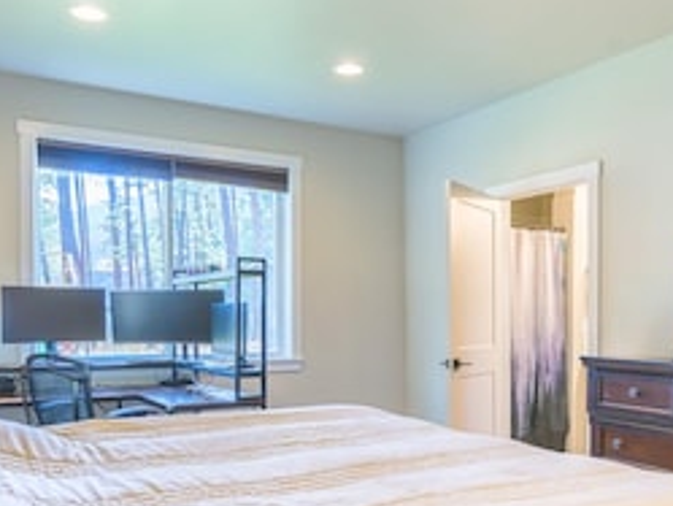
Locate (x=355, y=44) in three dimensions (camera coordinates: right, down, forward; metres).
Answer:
(0.12, -1.11, 3.86)

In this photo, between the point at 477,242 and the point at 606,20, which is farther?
the point at 477,242

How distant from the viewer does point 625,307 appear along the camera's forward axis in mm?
3811

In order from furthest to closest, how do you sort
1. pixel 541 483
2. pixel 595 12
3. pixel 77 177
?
1. pixel 77 177
2. pixel 595 12
3. pixel 541 483

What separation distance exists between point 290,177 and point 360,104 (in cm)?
78

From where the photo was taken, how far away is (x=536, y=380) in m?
5.46

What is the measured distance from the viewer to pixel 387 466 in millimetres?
1681

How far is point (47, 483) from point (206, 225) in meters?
3.60

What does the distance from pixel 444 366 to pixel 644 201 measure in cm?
172

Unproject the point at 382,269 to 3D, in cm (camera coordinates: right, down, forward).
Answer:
(39, 17, 554)

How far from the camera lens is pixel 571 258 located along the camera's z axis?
5.79 m

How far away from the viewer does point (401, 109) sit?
503 centimetres

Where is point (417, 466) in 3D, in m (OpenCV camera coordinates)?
(0.21, 0.56, 1.69)

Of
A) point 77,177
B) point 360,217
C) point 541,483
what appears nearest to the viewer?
point 541,483

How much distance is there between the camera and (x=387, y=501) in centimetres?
134

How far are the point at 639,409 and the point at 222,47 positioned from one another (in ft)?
9.48

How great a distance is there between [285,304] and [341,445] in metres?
3.24

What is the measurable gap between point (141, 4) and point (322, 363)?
9.24 ft

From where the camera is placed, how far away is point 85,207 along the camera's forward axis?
4.60 metres

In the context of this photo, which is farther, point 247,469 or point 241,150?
point 241,150

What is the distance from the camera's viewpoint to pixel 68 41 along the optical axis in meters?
3.87

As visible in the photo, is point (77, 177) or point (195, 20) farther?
point (77, 177)

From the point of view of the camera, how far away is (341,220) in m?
5.42
